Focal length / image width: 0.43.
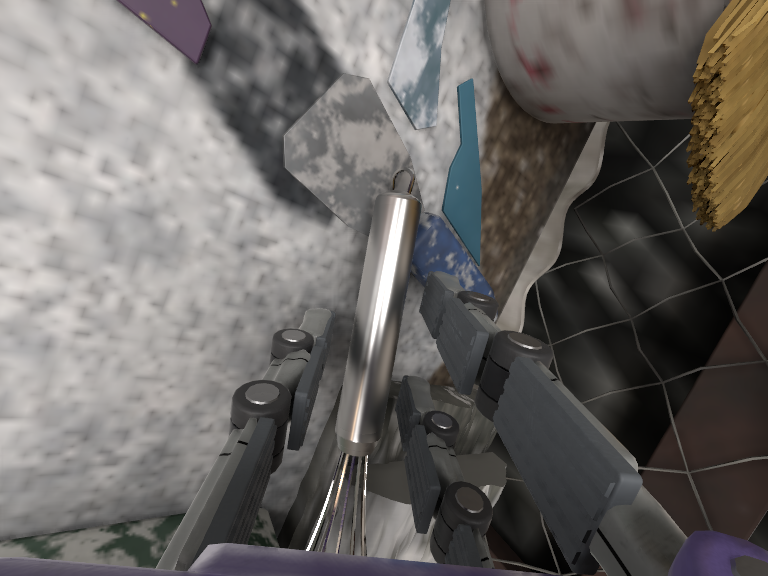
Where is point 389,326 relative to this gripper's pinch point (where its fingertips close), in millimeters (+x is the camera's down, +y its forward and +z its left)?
(-13, 0, -7)

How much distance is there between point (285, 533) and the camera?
0.198 m

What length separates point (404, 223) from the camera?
14.4 cm

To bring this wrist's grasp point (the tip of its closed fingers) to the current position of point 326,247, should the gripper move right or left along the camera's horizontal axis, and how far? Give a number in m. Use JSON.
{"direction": "left", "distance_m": 0.021}

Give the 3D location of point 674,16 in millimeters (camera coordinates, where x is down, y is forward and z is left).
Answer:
(-85, 108, -91)

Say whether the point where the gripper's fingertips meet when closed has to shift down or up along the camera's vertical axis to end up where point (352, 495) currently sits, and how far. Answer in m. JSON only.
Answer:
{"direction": "down", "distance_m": 0.073}

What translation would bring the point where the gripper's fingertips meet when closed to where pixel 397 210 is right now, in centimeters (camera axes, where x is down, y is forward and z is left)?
(-6.2, -0.1, -1.0)

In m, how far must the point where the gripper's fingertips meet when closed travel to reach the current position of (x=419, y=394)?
0.030

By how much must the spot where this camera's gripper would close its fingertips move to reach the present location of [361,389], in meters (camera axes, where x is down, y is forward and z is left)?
(0.013, -0.001, 0.005)

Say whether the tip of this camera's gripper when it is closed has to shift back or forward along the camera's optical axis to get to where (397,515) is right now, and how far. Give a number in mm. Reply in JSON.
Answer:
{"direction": "forward", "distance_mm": 29}

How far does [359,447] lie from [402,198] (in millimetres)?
106

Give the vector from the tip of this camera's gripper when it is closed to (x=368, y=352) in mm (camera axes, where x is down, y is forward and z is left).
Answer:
(-3, -1, 2)

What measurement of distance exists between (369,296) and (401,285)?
0.047 ft

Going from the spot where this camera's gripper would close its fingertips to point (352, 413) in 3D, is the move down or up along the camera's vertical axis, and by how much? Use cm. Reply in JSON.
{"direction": "down", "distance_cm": 2.3}

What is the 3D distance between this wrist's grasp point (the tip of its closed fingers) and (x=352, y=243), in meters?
0.054

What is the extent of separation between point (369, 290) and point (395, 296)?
1.1cm

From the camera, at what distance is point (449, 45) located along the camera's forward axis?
0.503 feet

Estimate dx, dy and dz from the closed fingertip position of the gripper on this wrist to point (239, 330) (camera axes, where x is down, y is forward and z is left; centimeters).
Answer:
(-1.1, 0.3, 5.7)

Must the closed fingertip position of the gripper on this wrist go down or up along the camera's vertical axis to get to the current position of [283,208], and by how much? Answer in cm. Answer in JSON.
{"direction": "up", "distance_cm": 6.2}

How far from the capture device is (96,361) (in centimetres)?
12.3
